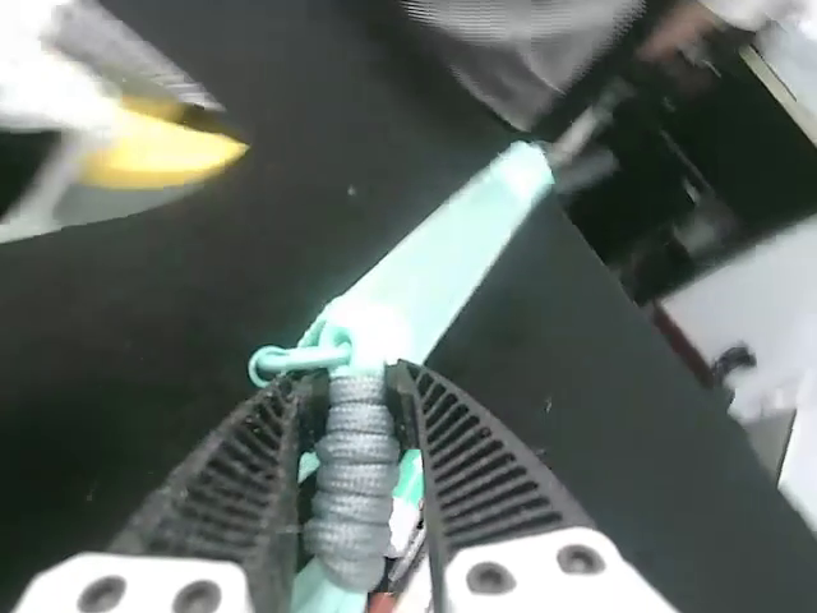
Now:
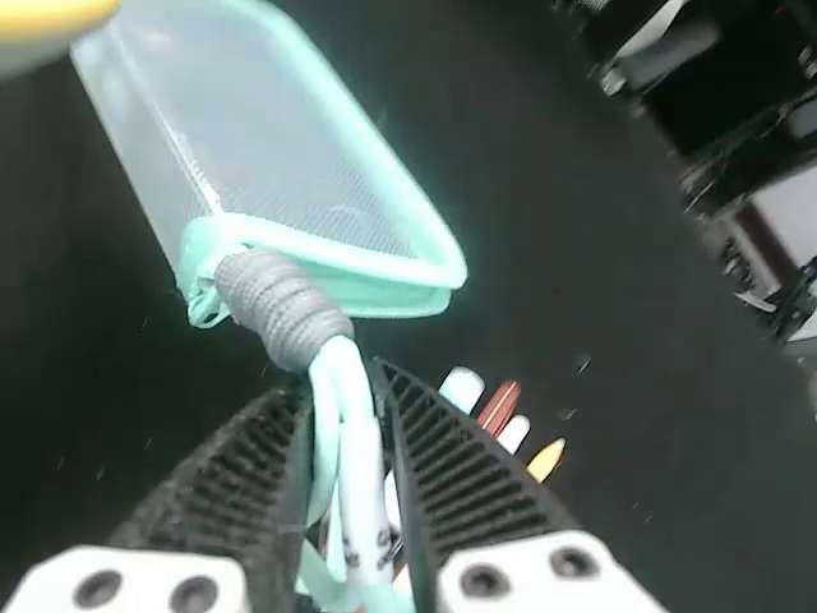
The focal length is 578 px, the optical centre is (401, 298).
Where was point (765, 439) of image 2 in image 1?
[716, 483]
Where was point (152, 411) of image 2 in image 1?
[141, 435]
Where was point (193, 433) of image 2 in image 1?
[182, 458]
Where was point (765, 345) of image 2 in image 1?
[703, 397]
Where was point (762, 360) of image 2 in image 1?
[703, 411]
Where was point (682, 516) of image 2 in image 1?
[653, 554]
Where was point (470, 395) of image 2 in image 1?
hidden
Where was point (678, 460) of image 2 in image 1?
[643, 500]
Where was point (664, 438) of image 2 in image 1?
[628, 479]
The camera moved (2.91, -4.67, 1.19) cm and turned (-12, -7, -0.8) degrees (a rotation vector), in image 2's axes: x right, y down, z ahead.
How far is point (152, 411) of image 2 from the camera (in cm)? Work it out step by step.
Match in image 1: (141, 435)
Lens distortion: small
With the camera's turn undone = (141, 435) rotated by (12, 7, 0.8) degrees = (226, 305)
Disparity in y = 305 - 411 = -106 px
Pixels from centre = 305 - 298 = 7 px
Depth = (focal length * move down - pixels from centre * move ahead) / disparity = (578 * (-4.67) - 7 * 1.19) / (-106) = (-2699.26 - 8.33) / (-106) = -2707.59 / (-106) = 25.5 cm
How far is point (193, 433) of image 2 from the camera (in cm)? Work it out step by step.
Match in image 1: (182, 458)
Lens distortion: small
With the camera's turn undone = (182, 458) rotated by (12, 7, 0.8) degrees = (264, 327)
Disparity in y = 327 - 433 = -106 px
Pixels from centre = 327 - 298 = 29 px
Depth = (focal length * move down - pixels from centre * move ahead) / disparity = (578 * (-4.67) - 29 * 1.19) / (-106) = (-2699.26 - 34.51) / (-106) = -2733.77 / (-106) = 25.8 cm
